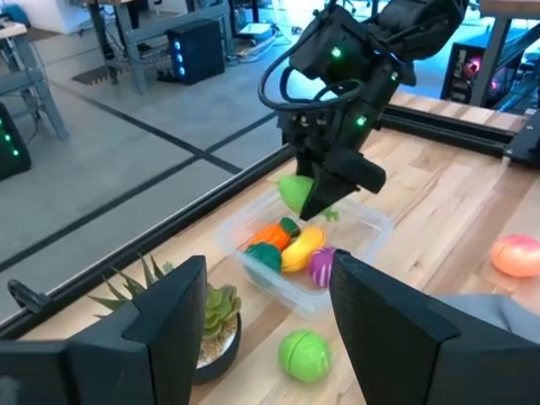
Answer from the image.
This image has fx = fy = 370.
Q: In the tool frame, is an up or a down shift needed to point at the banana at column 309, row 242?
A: It's down.
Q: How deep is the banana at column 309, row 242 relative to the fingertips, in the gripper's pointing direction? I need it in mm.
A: Roughly 340 mm.
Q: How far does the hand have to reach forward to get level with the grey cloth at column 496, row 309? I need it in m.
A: Roughly 0.215 m ahead of the tips.
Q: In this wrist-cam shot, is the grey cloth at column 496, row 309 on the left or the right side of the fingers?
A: Right!
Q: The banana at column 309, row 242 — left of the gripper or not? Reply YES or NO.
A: NO
